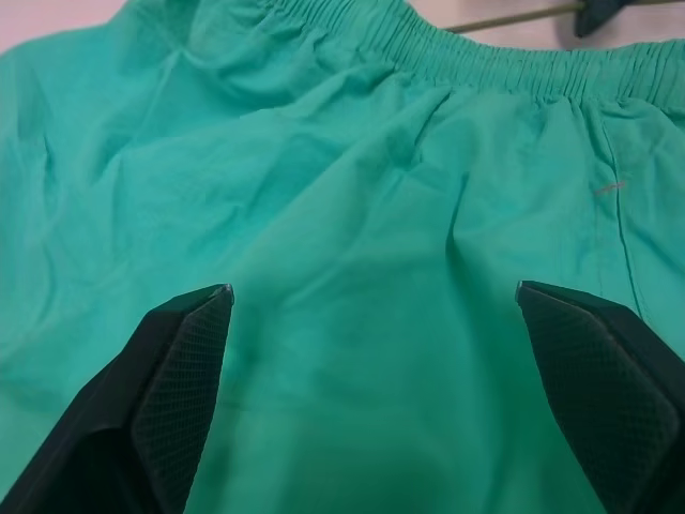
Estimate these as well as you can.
The point at (257, 255) or the point at (647, 408), which one's closer?
the point at (647, 408)
The point at (276, 77) or the point at (302, 163), which one's closer?
the point at (302, 163)
The point at (57, 166) or the point at (486, 423), which one's closer?
the point at (486, 423)
Given 10 centimeters, is the point at (35, 190) nearer the camera than that?
nope
In the actual world, the point at (486, 423) is how far from the point at (647, 408)? Use centimeters.
5.3 centimeters
